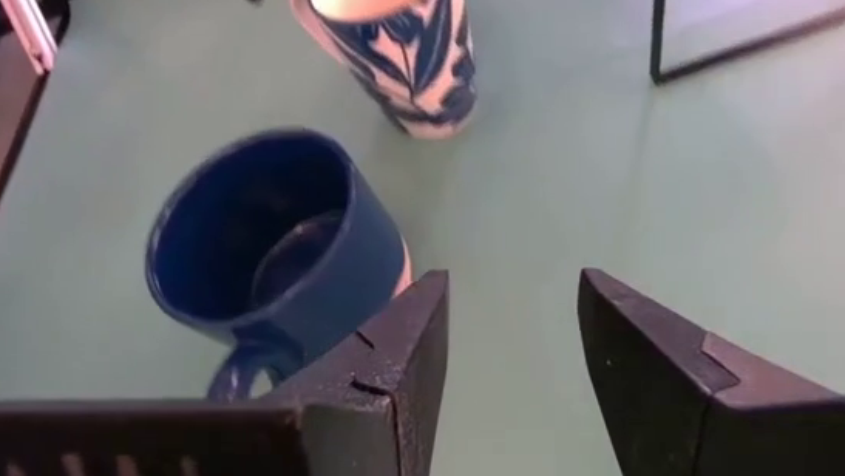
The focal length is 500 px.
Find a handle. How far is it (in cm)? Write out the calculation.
Pixel: (255, 359)
Opposite edges: (208, 387), (284, 353)
Apparent span = √((284 - 208)² + (387 - 353)²) = 83 px
True span ≈ 3.3 cm
Depth = focal length · true span / apparent span = 500 · 3.3 / 83 = 19.9 cm
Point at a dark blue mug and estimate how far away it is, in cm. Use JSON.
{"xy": [280, 265], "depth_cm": 30.0}
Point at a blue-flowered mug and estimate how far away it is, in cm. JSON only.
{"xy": [413, 56], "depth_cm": 27.6}
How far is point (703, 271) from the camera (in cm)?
25.7
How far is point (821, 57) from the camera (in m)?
0.313
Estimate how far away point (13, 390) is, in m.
0.313
